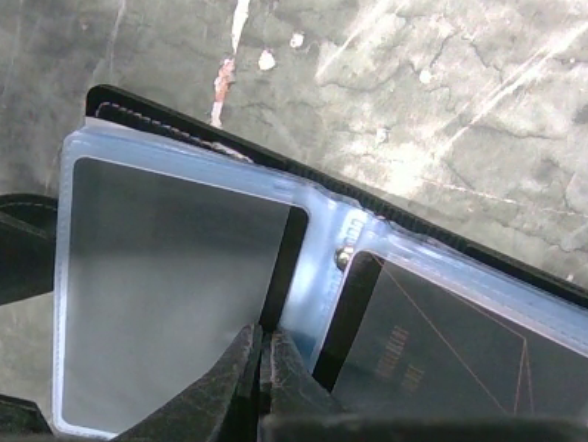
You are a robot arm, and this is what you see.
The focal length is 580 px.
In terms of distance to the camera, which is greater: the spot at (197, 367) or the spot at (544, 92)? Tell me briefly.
The spot at (197, 367) lies farther out.
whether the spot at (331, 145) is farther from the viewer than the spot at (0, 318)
No
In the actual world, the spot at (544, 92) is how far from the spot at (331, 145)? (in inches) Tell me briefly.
The distance is about 1.7 inches.
